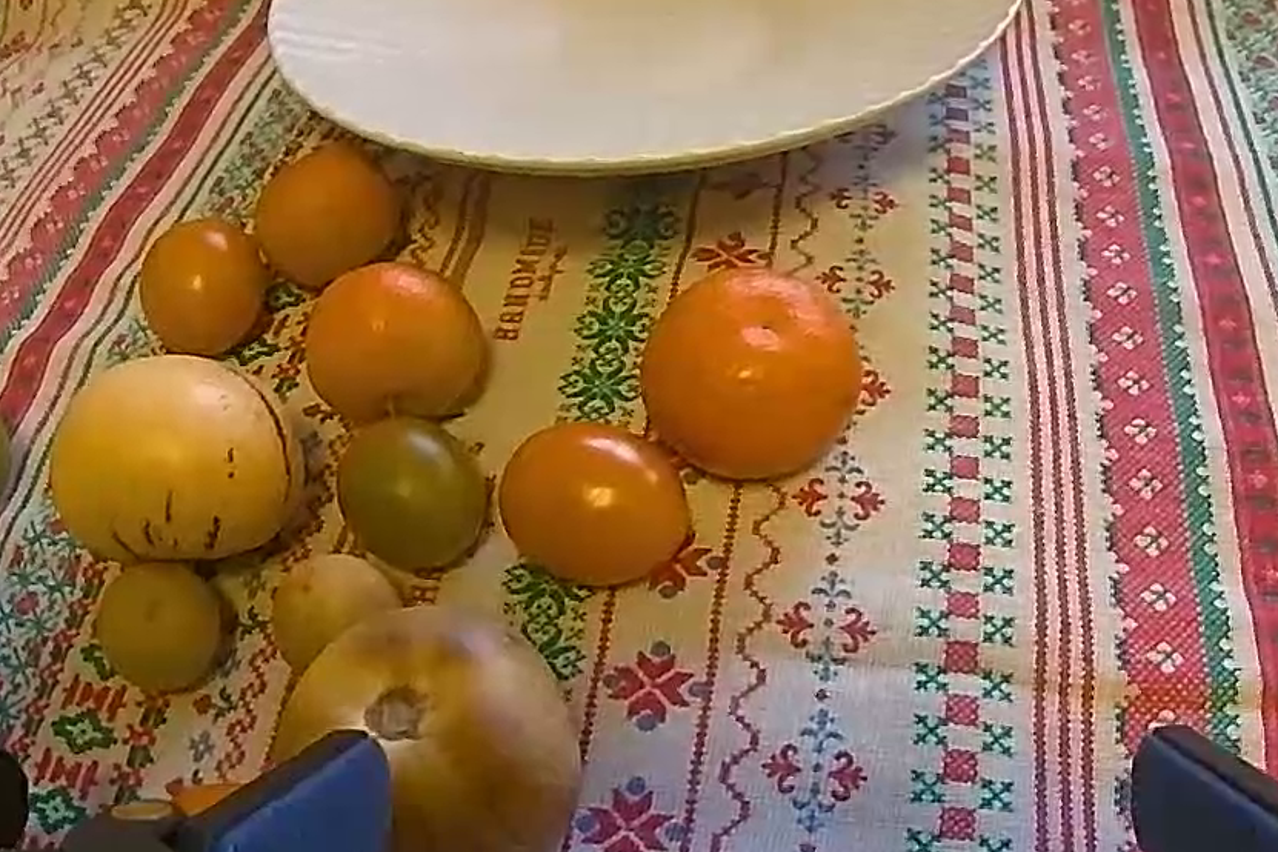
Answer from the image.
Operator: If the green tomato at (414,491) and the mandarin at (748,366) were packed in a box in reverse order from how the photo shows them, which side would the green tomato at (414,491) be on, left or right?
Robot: Right.
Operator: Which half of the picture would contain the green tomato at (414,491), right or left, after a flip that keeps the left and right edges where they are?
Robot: Left.
